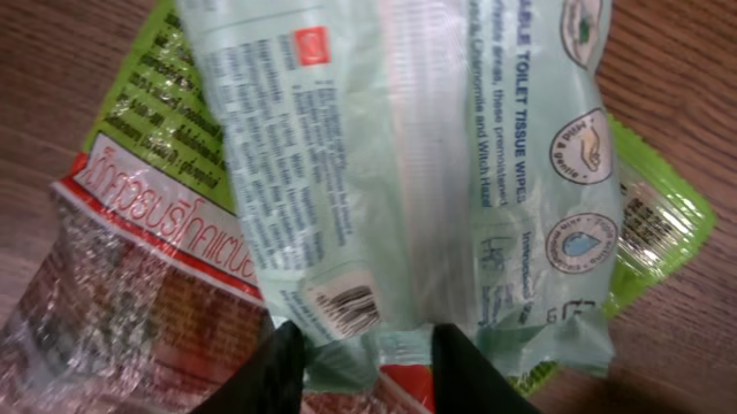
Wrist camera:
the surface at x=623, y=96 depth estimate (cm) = 9.6
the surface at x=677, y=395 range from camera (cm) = 12.2
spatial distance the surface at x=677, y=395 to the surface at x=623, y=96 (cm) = 10.1
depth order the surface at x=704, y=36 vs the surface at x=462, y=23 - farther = surface at x=704, y=36
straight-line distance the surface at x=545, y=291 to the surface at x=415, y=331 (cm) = 3.1
